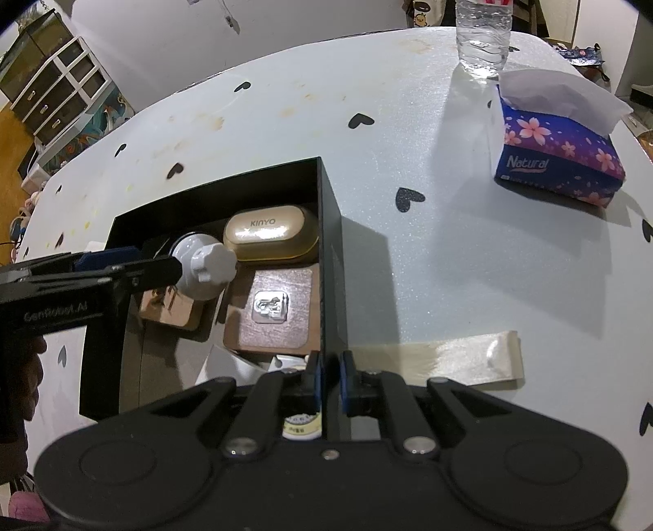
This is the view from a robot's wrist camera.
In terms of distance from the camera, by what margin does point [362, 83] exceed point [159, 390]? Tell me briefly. In this image, point [362, 83] is behind point [159, 390] by roughly 0.092m.
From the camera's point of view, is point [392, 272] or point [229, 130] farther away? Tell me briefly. Of point [229, 130] and point [392, 272], the one farther from the camera is point [229, 130].
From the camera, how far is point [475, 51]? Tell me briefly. Looking through the camera, point [475, 51] is about 0.249m away.
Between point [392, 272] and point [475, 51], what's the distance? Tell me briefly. Point [475, 51] lies at a distance from point [392, 272] of about 0.295m.
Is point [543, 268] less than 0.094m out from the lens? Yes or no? No
